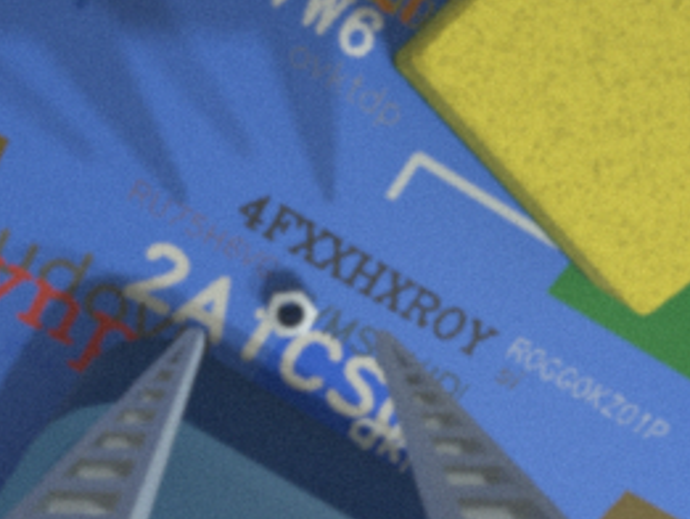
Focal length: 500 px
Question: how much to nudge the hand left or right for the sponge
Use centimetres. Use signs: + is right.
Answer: +8.8

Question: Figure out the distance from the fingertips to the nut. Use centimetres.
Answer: 4.4

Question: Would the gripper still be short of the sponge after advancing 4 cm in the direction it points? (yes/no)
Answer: no

